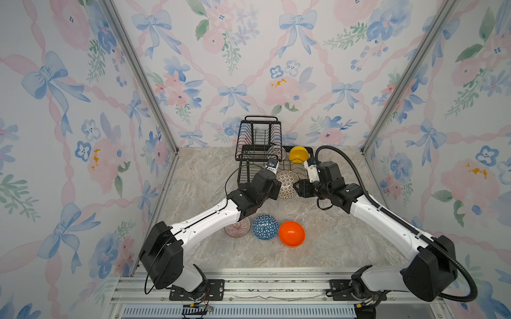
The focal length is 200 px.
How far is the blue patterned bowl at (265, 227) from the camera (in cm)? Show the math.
Opposite edges: (256, 236), (274, 218)
Real span ≈ 11.5 cm
Apparent span = √((274 − 256)² + (236 − 218)²) = 25 px
Depth = focal length × real span ÷ apparent span = 200 × 11.5 ÷ 25 = 92.0 cm
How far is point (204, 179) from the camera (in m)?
1.086
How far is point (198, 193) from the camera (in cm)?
103.6
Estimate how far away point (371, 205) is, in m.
0.530
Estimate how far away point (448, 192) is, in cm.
70.9
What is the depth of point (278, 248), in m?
0.855
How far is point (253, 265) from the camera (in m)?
0.814
